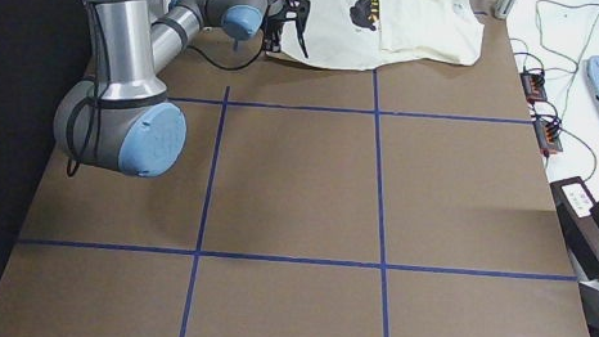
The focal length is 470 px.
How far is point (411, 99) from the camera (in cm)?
126.3
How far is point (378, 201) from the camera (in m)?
1.092
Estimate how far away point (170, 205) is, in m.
1.085
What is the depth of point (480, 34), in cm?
139.3
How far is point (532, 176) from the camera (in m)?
1.128
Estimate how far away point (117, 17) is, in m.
0.654
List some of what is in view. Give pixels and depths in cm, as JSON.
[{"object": "far small orange electronics box", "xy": [532, 82], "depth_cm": 138.1}]
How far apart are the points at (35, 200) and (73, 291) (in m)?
0.249
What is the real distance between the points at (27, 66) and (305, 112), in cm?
67.5
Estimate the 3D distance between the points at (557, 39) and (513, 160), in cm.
61.5
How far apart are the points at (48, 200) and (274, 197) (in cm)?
52.0
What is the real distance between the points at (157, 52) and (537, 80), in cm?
107.4
